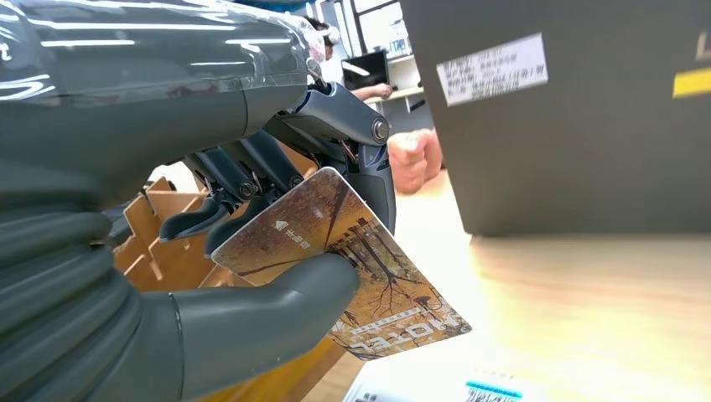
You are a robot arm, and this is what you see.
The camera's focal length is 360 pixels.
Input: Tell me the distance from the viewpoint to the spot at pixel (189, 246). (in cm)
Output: approx. 24.7 centimeters
